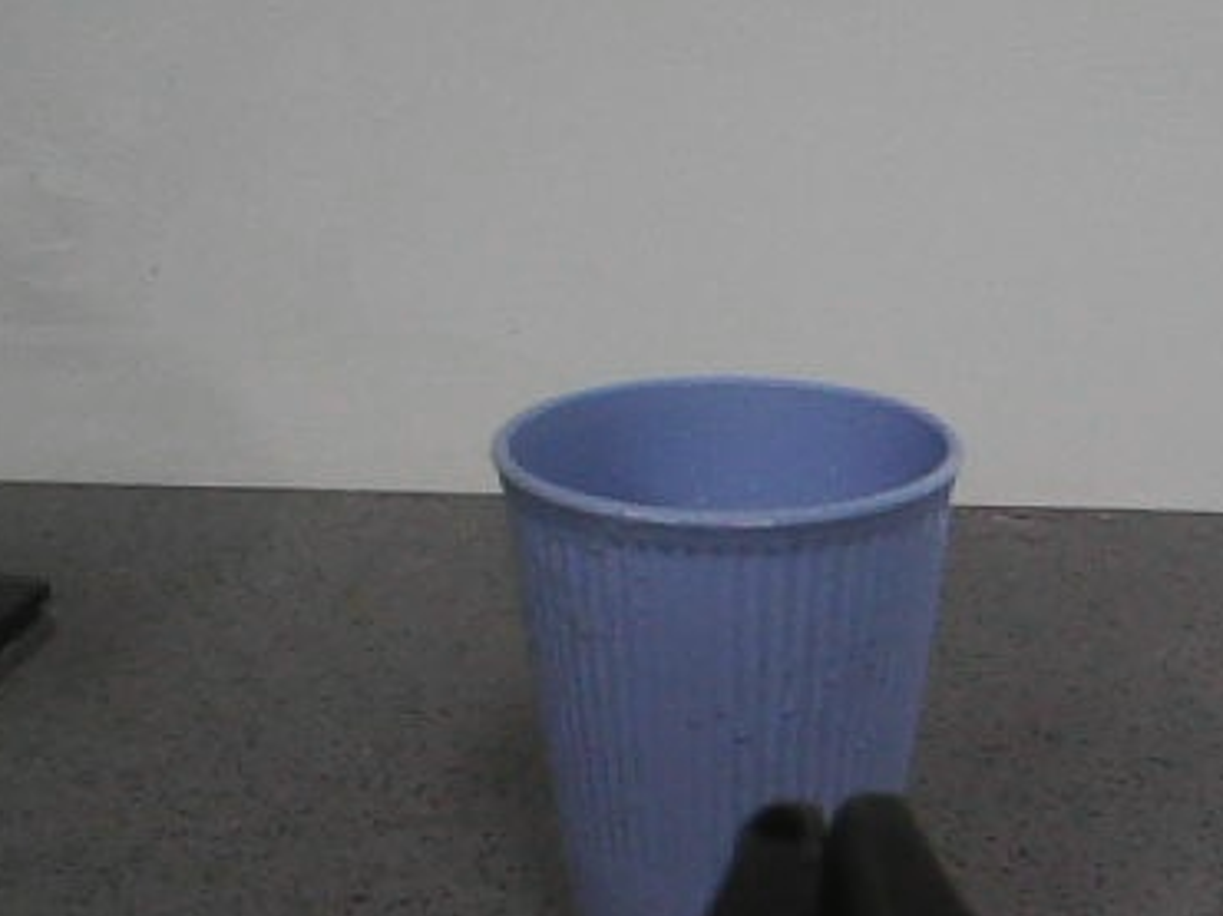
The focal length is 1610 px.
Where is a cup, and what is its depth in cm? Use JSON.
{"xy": [725, 666], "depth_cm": 24.6}
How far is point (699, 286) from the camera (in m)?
0.549
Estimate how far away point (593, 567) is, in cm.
25.1
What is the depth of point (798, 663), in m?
0.247
